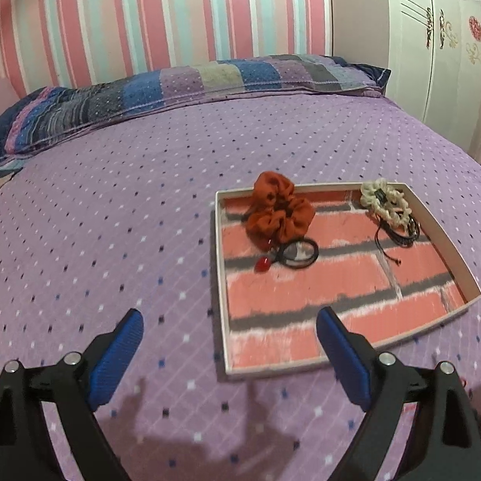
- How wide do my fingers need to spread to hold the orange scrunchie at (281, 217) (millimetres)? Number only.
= 82
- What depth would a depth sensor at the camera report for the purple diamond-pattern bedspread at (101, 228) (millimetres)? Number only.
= 353
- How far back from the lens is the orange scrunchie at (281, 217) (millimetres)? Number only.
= 274
